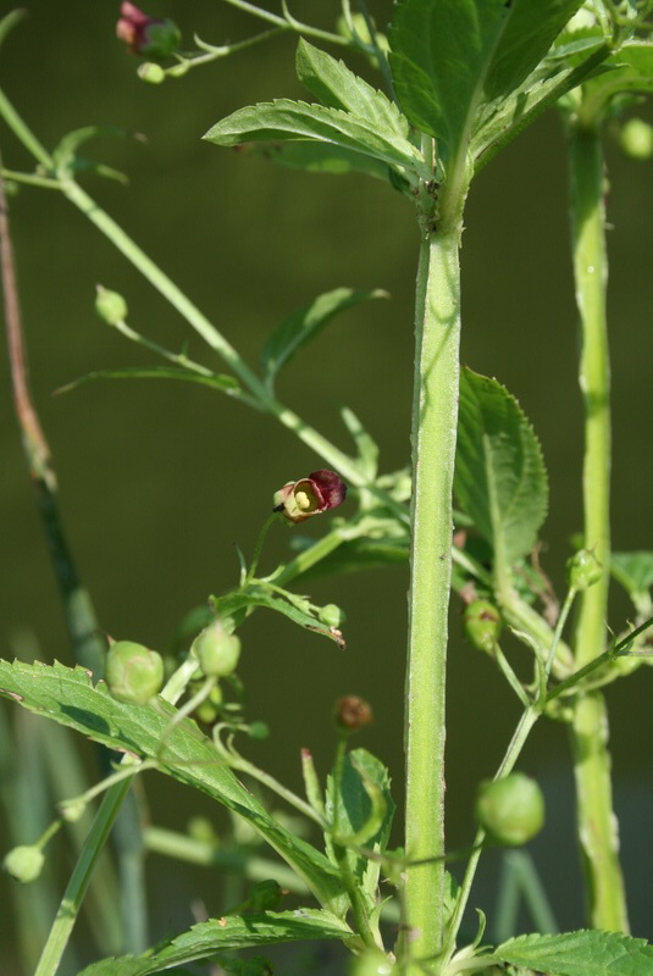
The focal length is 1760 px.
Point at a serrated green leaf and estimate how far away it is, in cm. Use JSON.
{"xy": [320, 131], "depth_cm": 17.6}
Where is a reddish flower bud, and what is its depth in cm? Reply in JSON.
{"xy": [310, 495], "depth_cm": 19.7}
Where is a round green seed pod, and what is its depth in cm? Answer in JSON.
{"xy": [510, 809], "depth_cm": 15.5}
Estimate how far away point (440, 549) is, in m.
0.17
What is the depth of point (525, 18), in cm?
16.4
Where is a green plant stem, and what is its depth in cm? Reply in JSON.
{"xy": [593, 536], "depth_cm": 23.5}
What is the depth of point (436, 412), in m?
0.17
